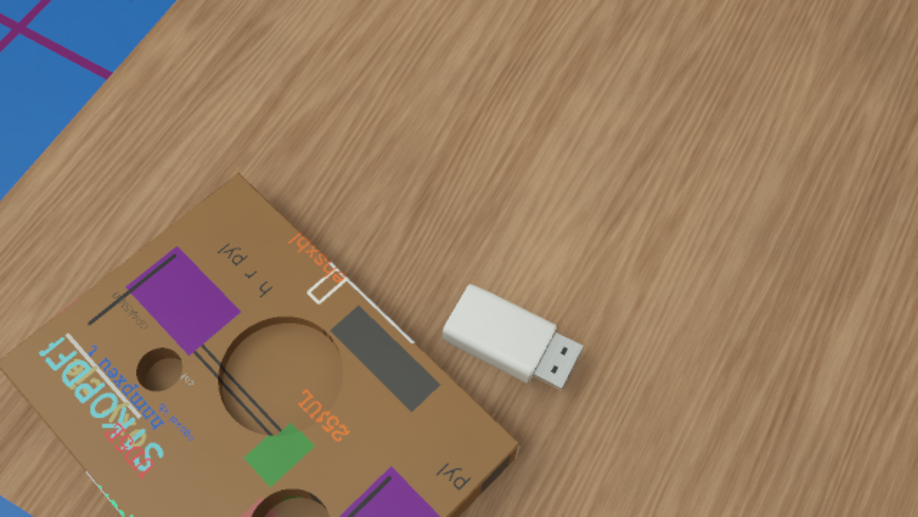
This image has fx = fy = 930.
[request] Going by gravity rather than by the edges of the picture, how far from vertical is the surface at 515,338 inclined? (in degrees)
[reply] 90
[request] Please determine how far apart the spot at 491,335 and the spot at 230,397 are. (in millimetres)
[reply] 73
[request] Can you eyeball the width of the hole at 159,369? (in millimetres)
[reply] 12
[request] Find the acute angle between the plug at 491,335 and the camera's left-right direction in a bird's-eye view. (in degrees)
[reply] 28
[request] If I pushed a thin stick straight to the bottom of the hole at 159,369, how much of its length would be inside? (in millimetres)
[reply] 8
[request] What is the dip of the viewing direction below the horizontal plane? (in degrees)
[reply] 65
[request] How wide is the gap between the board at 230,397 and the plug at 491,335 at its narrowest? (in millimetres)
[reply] 9
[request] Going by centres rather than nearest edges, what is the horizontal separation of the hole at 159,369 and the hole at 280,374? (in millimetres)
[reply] 33
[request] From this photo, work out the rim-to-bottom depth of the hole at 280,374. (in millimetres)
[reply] 5
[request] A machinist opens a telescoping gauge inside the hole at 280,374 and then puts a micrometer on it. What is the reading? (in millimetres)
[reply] 33
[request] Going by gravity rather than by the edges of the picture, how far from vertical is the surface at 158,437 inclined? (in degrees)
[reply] 90
